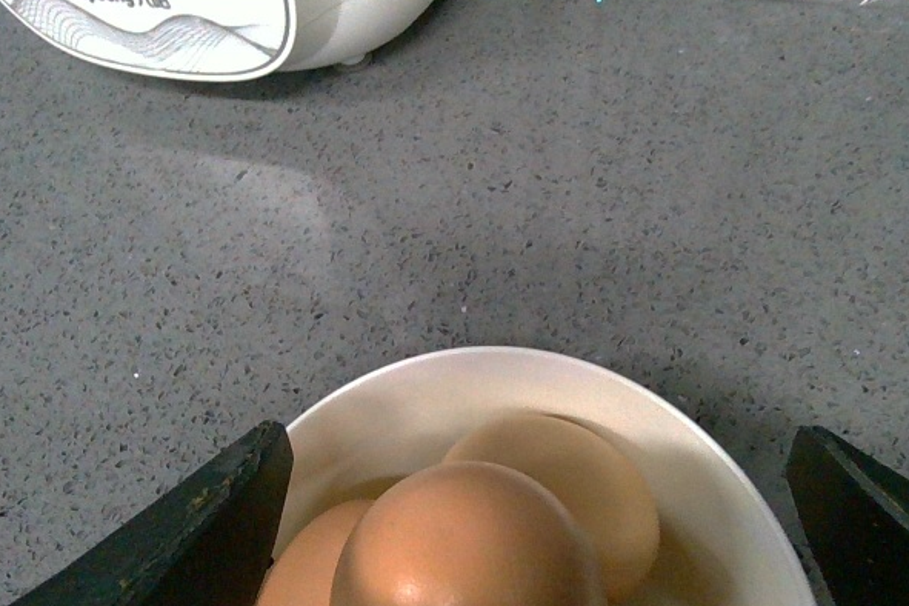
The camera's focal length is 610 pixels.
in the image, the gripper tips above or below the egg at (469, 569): Above.
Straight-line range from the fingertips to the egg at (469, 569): 1.0 inches.
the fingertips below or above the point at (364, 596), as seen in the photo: Above.
